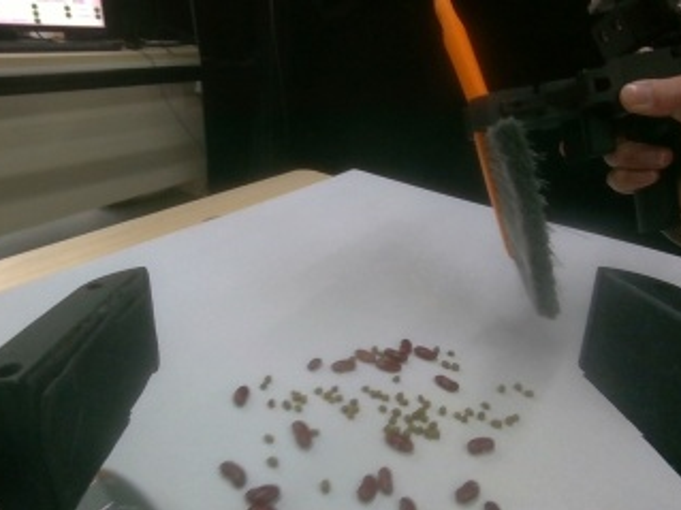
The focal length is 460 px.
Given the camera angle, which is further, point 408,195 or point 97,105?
point 97,105

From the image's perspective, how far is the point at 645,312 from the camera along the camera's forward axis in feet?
0.262

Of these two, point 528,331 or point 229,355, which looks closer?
point 229,355

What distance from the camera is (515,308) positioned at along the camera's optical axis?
39.7 cm

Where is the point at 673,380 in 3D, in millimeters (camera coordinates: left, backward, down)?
(-52, -75, 20)

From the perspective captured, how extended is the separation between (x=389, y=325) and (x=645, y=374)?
28.2 centimetres

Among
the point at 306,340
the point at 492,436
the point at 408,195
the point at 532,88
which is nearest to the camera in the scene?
the point at 492,436

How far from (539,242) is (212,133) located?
146.1 centimetres

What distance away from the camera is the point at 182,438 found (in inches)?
9.84

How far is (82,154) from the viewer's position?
1413 mm

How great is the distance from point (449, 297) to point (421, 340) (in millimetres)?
71

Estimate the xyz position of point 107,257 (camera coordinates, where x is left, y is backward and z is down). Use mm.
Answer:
(214, -415, 2)

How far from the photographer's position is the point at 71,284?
0.372 metres

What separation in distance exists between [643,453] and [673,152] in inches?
7.03

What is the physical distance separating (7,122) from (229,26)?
2.239 ft

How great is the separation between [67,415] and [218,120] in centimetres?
159.8

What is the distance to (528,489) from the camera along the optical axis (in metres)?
0.241

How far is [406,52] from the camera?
1169mm

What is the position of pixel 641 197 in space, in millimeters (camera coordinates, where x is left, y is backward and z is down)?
(-194, -306, -37)

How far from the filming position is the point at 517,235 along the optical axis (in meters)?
0.293

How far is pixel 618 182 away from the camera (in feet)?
1.016

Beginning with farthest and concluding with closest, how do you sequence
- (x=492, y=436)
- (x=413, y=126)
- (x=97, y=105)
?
(x=97, y=105)
(x=413, y=126)
(x=492, y=436)

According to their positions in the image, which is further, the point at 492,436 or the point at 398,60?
the point at 398,60
